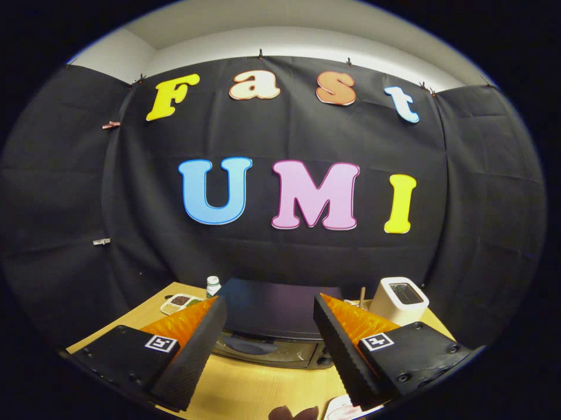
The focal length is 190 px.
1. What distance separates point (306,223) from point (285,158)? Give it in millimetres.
328mm
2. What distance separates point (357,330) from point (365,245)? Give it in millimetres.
808mm
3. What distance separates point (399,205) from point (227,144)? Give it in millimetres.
855mm
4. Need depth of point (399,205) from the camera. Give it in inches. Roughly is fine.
31in
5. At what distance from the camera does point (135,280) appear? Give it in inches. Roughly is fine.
34in
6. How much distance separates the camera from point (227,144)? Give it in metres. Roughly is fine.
0.79m
